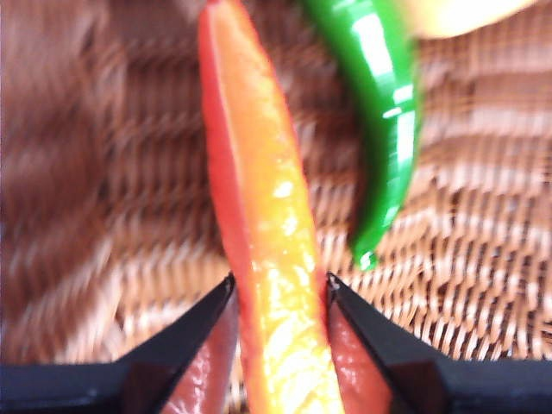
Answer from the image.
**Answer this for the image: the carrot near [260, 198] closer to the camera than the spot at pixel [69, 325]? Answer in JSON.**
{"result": true}

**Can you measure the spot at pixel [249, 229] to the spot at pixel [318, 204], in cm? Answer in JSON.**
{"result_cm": 5.6}

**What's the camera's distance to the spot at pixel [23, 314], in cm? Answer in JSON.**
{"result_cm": 11.3}

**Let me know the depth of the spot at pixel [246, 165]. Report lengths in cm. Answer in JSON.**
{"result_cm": 10.4}

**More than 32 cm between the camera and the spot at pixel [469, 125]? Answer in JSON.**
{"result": false}

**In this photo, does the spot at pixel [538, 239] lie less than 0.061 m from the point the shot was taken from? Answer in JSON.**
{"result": false}

